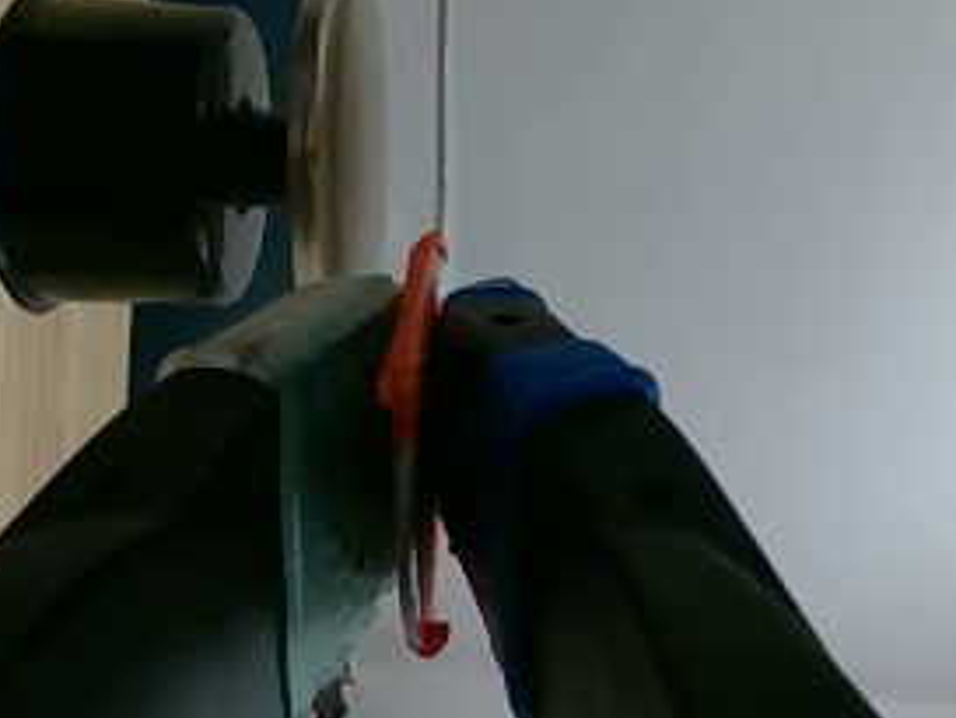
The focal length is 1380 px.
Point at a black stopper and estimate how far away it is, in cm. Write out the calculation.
Pixel: (131, 141)
Edges: (131, 1), (131, 299)
Apparent size = 299 - 1 = 298 px
Real size ≈ 3.4 cm
Depth = focal length × real size / apparent size = 1380 × 3.4 / 298 = 15.7 cm
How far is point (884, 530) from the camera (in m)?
2.027
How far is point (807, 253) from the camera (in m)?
1.516
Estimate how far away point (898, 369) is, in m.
1.685
